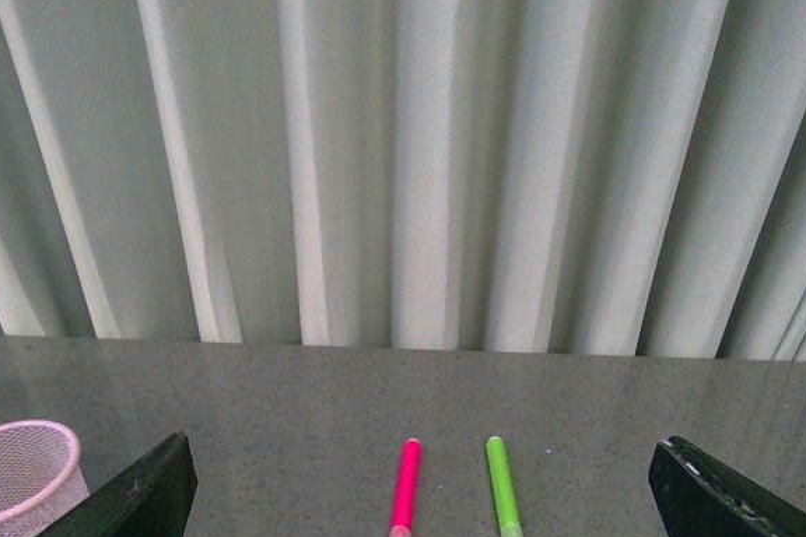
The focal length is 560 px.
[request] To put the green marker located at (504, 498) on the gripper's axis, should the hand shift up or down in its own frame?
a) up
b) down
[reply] b
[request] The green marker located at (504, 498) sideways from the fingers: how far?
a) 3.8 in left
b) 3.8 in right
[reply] b
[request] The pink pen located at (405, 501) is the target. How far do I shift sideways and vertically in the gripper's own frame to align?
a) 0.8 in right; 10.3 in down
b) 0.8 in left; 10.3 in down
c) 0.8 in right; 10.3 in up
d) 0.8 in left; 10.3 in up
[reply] a
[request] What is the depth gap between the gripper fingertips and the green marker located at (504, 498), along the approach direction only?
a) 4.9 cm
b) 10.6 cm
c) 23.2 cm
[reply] c
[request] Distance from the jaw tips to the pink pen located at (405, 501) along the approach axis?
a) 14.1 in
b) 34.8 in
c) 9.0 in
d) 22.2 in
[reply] c
